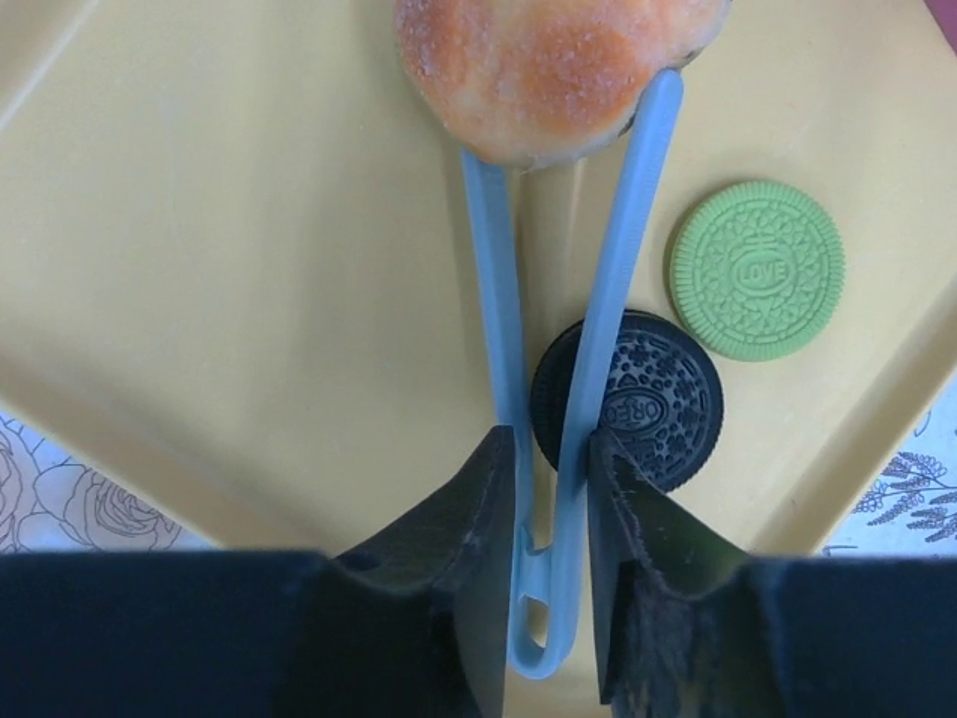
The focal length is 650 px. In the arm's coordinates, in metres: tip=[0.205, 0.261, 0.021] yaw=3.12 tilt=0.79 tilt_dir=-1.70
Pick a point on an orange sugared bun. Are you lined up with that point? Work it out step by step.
Orange sugared bun: at (529, 68)
Going straight down, the gripper lands at: (550, 440)
Gap right in the image ≈ -0.007 m
Gap up in the image ≈ 0.075 m
Image right, in the arm's axes = (cos(yaw), sin(yaw)) = (cos(3.12), sin(3.12)) = (-1.000, 0.022)
Image up, in the arm's axes = (-sin(yaw), cos(yaw)) = (-0.022, -1.000)
Move = gap right × image right + gap up × image up = -0.007 × (-1.000, 0.022) + 0.075 × (-0.022, -1.000) = (0.005, -0.075) m
Target = tip + move = (0.205, 0.261) + (0.005, -0.075) = (0.210, 0.186) m
Length of the move = √(0.005² + (-0.075)²) = 0.075 m
Lined up (within 0.02 m)? 0.075 ≥ 0.02, so no
